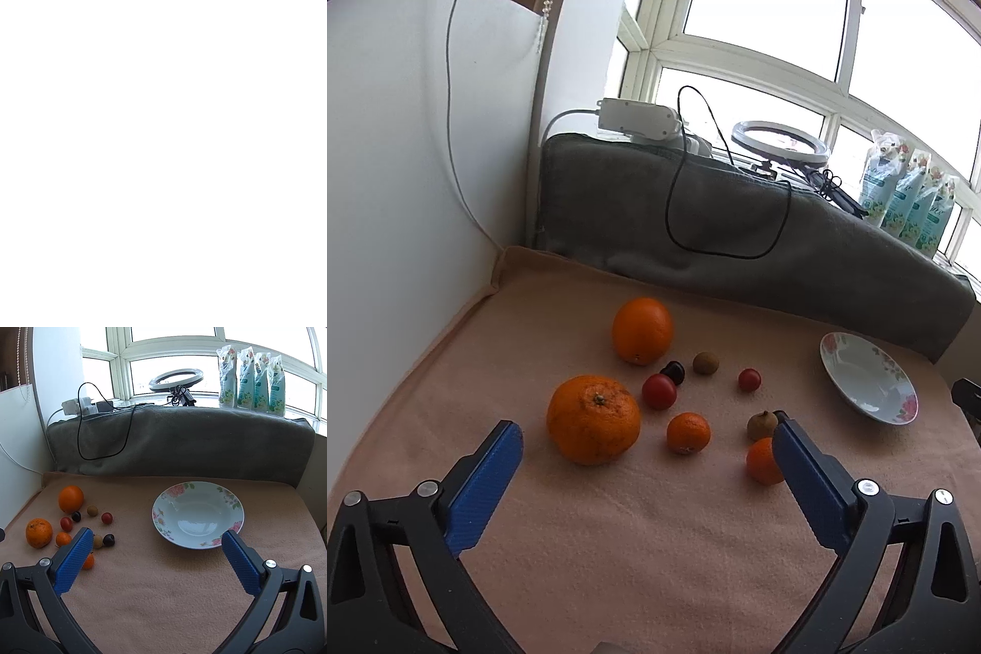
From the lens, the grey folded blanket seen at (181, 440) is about 341 mm away.
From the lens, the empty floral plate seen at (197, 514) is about 316 mm away.
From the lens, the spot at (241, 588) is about 180 mm away.
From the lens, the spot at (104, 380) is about 797 mm away.
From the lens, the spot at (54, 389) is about 389 mm away.
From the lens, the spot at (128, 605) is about 177 mm away.
